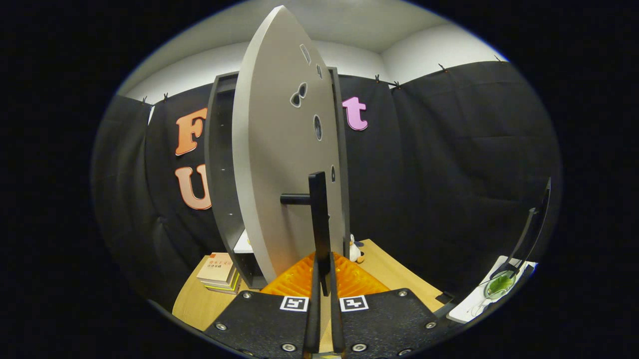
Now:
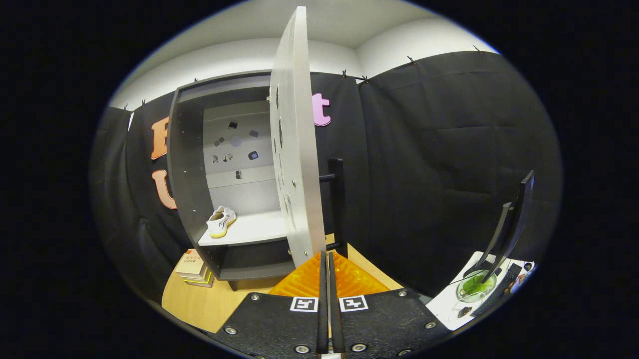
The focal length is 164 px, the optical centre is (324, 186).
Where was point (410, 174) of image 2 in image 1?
[444, 181]
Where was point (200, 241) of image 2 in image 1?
[236, 247]
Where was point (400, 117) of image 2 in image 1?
[434, 125]
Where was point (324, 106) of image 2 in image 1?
[361, 111]
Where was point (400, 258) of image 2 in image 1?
[427, 265]
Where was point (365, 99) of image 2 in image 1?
[398, 105]
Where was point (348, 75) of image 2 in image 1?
[381, 80]
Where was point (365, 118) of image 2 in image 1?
[399, 124]
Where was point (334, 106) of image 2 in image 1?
[370, 111]
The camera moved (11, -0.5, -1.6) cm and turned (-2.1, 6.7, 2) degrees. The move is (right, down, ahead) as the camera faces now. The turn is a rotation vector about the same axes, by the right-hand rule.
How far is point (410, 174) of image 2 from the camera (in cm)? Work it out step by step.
Match in image 1: (444, 181)
Lens distortion: too large to triangulate
Depth ≈ 90.2 cm
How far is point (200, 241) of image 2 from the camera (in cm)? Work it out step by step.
Match in image 1: (236, 247)
Lens distortion: too large to triangulate
Depth ≈ 39.4 cm
